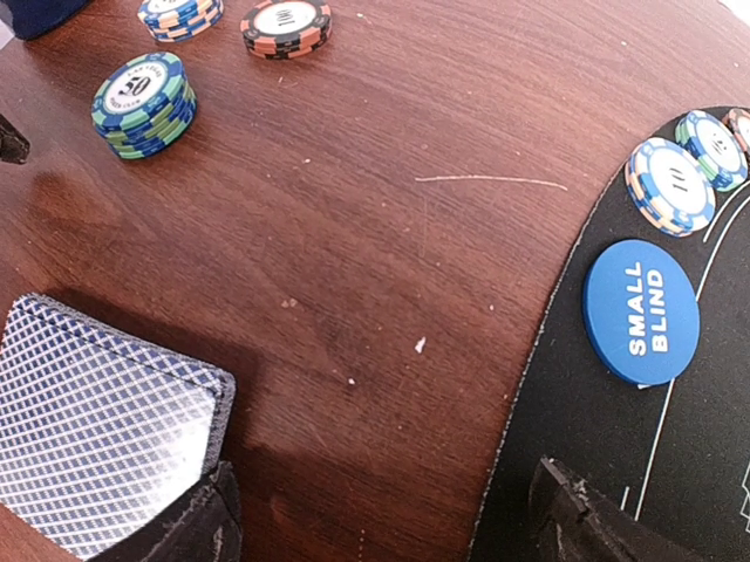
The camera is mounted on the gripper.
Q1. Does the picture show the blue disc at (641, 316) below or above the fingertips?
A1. The blue disc at (641, 316) appears above the fingertips in the picture.

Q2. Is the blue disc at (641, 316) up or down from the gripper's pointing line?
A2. In the gripper's own frame, pointing straight at the blue disc at (641, 316) requires the gripper to move up.

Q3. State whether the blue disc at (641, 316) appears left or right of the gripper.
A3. To grasp the blue disc at (641, 316), the jaws have to slide right.

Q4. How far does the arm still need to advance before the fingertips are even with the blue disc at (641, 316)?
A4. Measured along the approach axis, the fingertips are short of the blue disc at (641, 316) by 0.031 meters.

